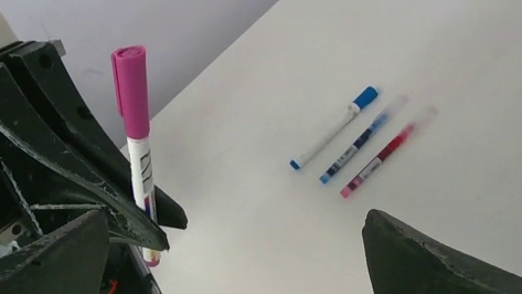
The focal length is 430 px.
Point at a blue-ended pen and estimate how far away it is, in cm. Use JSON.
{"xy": [400, 100], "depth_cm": 53.0}
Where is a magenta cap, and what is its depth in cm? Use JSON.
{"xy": [130, 59], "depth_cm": 16.1}
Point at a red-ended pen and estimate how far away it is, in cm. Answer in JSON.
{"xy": [422, 119], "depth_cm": 49.8}
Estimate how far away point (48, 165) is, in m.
0.21
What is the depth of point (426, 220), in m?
0.43
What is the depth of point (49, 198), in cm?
23.9
